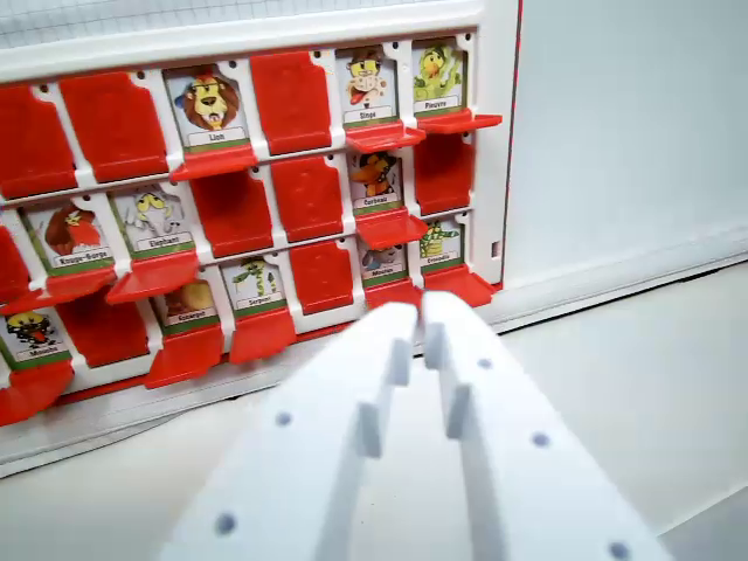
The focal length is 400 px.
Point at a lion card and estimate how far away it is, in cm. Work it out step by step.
Location: (206, 102)
Opposite edges: (174, 114), (240, 98)
Size in the image = √((240 - 174)² + (114 - 98)²) = 68 px
Physical size ≈ 2.5 cm
Depth = focal length × physical size / size in the image = 400 × 2.5 / 68 = 14.7 cm
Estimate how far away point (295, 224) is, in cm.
17.8
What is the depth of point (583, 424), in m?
0.214
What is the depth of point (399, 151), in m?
0.180
